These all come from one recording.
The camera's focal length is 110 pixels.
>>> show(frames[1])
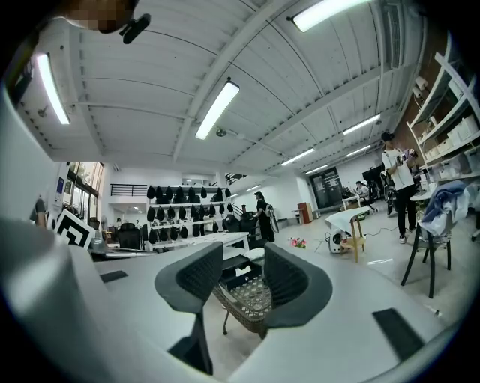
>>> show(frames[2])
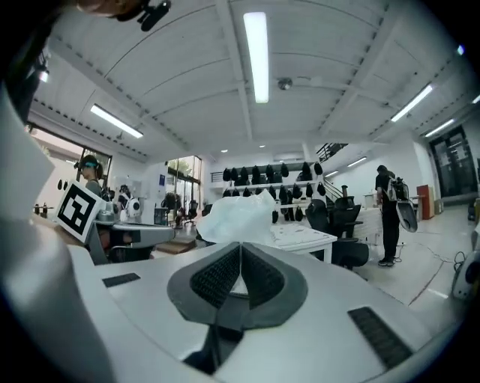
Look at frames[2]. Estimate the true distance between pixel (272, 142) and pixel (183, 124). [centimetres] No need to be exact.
222 cm
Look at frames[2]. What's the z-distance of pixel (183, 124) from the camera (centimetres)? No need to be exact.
231 cm
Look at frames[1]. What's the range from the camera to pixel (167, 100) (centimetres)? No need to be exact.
138 cm
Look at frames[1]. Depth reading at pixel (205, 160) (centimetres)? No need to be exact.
353 cm
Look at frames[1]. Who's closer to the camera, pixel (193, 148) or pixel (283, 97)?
Pixel (283, 97)
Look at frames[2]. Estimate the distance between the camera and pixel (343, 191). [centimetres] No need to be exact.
385 cm
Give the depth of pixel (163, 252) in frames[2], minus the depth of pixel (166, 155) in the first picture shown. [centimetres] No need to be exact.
-62 cm
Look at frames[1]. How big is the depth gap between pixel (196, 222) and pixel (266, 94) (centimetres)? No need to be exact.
78 cm
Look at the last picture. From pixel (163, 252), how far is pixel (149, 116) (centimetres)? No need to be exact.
309 cm
